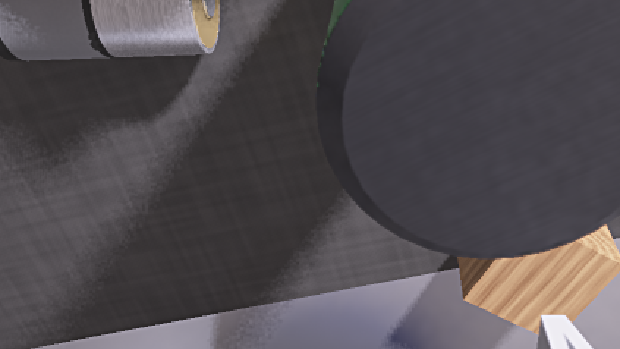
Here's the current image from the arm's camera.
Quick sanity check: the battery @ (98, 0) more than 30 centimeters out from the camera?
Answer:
No
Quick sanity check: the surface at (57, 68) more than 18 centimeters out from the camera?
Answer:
Yes
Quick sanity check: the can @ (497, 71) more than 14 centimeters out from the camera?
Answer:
No
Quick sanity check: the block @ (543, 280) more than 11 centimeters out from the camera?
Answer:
Yes
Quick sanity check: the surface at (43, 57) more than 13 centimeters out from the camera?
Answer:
Yes
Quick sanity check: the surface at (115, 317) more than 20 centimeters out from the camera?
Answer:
Yes
